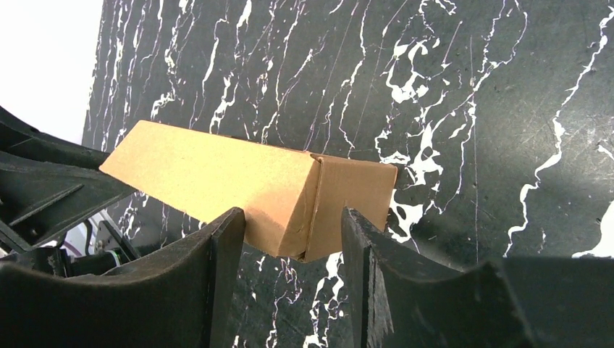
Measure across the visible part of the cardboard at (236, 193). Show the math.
Real span ≈ 21.8 cm
Edges: (100, 169), (385, 220)
Apparent span = √((385 - 100)² + (220 - 169)²) = 290 px
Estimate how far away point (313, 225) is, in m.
0.150
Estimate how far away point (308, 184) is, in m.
0.144
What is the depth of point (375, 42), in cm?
22.6
